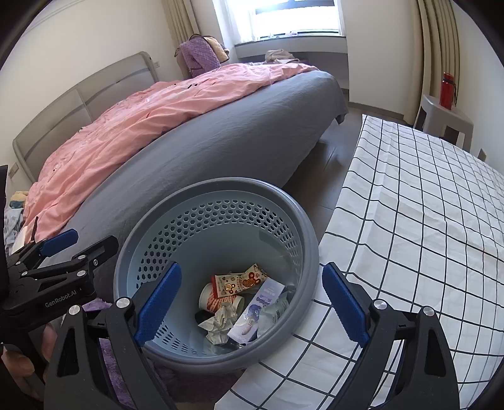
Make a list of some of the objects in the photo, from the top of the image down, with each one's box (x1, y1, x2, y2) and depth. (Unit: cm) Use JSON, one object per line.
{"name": "gray bed", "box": [45, 71, 348, 301], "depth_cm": 49.4}
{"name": "gray plastic basket", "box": [114, 178, 319, 373], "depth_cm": 35.4}
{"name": "red snack wrapper", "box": [212, 264, 268, 298], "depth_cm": 38.1}
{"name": "white purple box", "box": [227, 278, 285, 344], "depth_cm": 31.9}
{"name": "paper cup", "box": [199, 283, 244, 316], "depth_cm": 36.2}
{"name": "crumpled paper", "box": [198, 303, 238, 345], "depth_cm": 31.5}

